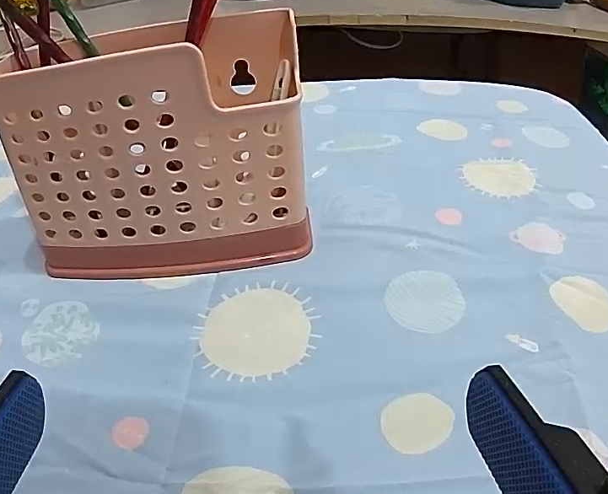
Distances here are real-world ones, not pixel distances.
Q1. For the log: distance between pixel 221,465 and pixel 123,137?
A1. About 17.8 cm apart.

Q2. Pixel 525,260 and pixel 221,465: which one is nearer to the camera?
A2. I'd say pixel 221,465.

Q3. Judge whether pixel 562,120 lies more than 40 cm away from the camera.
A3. yes

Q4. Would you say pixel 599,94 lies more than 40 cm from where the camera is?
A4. yes

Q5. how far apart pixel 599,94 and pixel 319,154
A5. My estimate is 78.5 cm.

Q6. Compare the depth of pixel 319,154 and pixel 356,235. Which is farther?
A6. That would be pixel 319,154.

